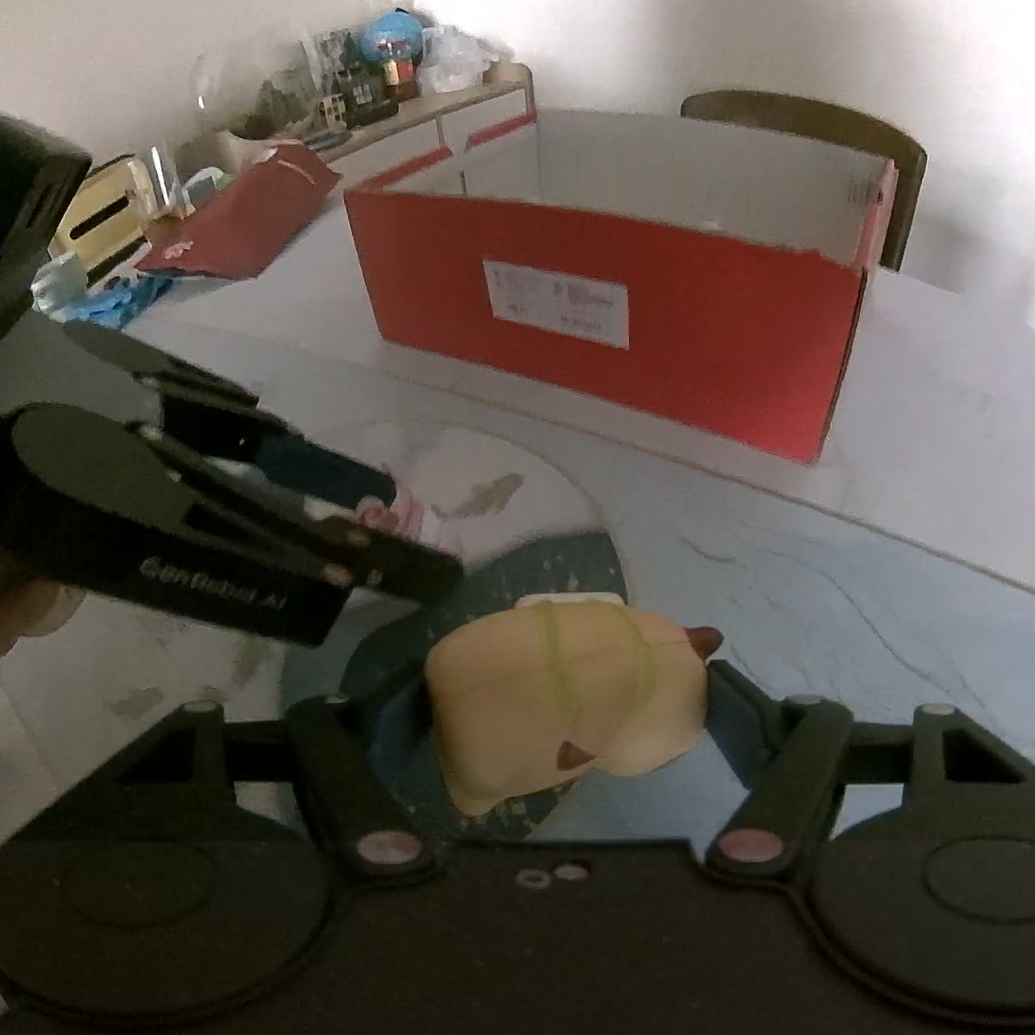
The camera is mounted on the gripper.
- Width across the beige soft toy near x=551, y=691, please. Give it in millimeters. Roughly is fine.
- About 37 millimetres
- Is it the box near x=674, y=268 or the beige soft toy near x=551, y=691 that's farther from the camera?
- The box
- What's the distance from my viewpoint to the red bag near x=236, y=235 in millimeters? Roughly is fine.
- About 507 millimetres
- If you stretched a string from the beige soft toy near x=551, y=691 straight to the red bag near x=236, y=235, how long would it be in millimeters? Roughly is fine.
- About 613 millimetres
